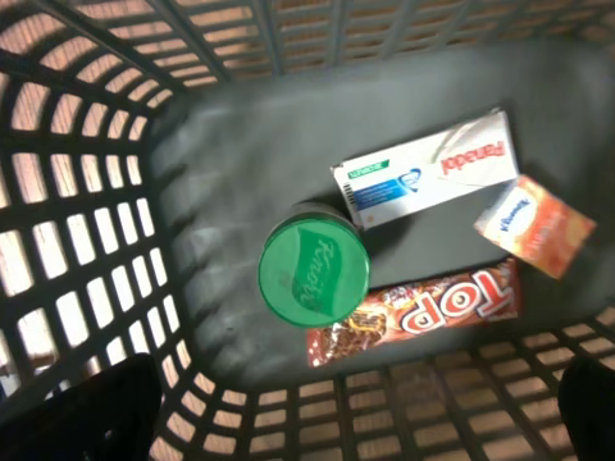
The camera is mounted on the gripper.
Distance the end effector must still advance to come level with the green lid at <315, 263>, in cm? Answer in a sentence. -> Along the tool axis, the green lid at <315, 263> sits beyond the tool tip by 10.8 cm.
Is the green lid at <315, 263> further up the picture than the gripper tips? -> Yes.
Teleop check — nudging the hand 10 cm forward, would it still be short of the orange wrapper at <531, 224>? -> Yes
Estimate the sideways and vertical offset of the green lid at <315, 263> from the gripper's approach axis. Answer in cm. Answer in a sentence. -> The alignment correction needed for the green lid at <315, 263> in the gripper's own frame is 2.0 cm left and 3.3 cm down.
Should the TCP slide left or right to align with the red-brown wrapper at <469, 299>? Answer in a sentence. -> With respect to the fingers, the red-brown wrapper at <469, 299> is located on the right.
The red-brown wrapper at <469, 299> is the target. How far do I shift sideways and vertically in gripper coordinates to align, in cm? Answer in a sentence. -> The sideways and vertical offset from the gripper's axis to the red-brown wrapper at <469, 299> is 8.8 cm right and 11.7 cm down.
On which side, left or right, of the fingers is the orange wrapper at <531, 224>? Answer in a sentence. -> Relative to my fingers, the orange wrapper at <531, 224> is on my right.
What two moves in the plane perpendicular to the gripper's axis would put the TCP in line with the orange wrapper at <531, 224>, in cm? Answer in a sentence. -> In the gripper's frame, pointing the fingers straight at the orange wrapper at <531, 224> calls for a shift of 12.9 cm right and 5.9 cm down.
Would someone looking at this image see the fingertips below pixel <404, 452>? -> No.
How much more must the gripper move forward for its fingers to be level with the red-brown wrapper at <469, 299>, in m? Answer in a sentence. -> Counting only the direction the gripper points, the red-brown wrapper at <469, 299> is ahead of the jaw tips by 0.196 m.
